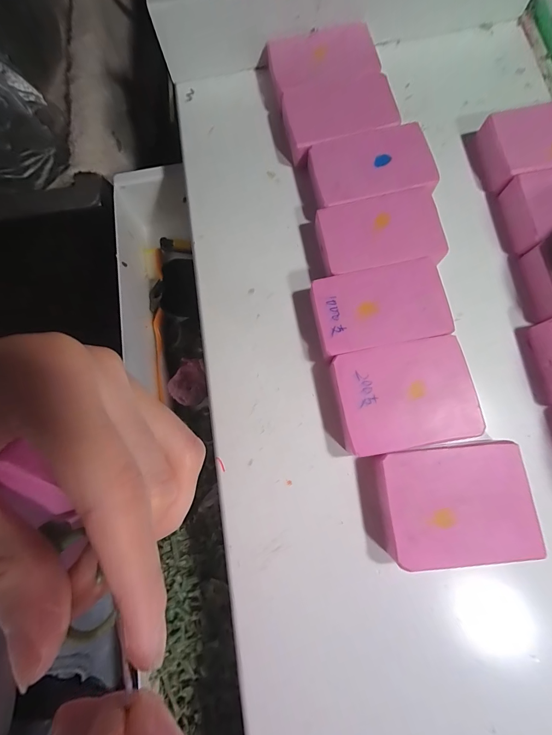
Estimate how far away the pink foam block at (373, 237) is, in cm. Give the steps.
Opposite edges: (320, 249), (441, 223)
Real size ~ 7.5 cm
Size in the image = sqrt((441 - 320)**2 + (249 - 223)**2) = 124 px
Focal length ~ 320 px
Depth = focal length * real size / size in the image = 320 * 7.5 / 124 = 19.4 cm
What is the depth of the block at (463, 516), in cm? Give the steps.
Opposite edges: (364, 519), (533, 501)
Real size ~ 8.5 cm
Size in the image = sqrt((533 - 364)**2 + (519 - 501)**2) = 170 px
Depth = focal length * real size / size in the image = 320 * 8.5 / 170 = 16.0 cm
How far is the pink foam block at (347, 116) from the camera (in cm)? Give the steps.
Opposite edges: (284, 130), (392, 94)
Real size ~ 7.4 cm
Size in the image = sqrt((392 - 284)**2 + (130 - 94)**2) = 114 px
Depth = focal length * real size / size in the image = 320 * 7.4 / 114 = 20.8 cm
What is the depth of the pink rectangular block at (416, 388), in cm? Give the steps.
Opposite edges: (338, 409), (473, 383)
Real size ~ 7.4 cm
Size in the image = sqrt((473 - 338)**2 + (409 - 383)**2) = 137 px
Depth = focal length * real size / size in the image = 320 * 7.4 / 137 = 17.3 cm
